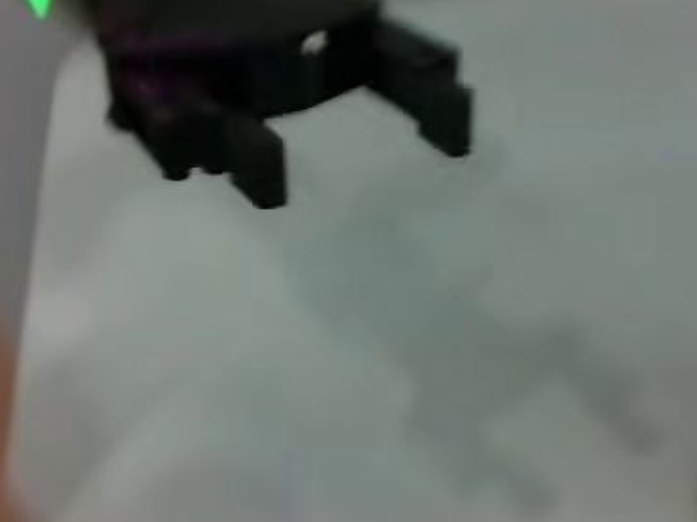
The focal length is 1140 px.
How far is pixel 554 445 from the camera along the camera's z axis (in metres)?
0.47

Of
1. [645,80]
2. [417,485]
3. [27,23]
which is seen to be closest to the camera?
[417,485]

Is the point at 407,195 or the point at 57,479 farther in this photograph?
the point at 407,195

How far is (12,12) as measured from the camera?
80.3 cm

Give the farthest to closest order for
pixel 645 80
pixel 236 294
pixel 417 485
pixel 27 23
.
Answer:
pixel 27 23 > pixel 645 80 > pixel 236 294 > pixel 417 485

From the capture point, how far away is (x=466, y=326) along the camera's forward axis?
1.714ft

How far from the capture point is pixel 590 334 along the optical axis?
508 millimetres

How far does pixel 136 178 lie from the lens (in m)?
0.65

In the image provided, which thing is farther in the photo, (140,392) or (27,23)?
(27,23)

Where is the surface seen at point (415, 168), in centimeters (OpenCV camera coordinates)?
(3.6, -5.0, 62.0)

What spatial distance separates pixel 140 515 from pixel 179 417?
0.171ft

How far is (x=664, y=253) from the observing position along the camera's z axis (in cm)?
54.2

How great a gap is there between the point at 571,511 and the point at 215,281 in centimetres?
22.0

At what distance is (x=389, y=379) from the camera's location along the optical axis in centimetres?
50.4

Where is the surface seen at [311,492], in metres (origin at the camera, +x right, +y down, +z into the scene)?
(-0.015, 0.095, 0.464)

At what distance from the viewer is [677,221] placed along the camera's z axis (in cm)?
55.8

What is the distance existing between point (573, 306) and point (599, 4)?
275mm

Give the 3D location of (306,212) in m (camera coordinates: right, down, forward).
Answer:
(-0.022, -0.026, 0.605)

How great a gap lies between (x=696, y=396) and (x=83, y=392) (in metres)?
0.27

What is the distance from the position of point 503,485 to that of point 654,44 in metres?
0.34

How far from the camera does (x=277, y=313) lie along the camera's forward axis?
0.55 meters

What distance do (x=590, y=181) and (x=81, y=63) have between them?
0.34 meters

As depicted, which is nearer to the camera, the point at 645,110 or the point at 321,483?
the point at 321,483
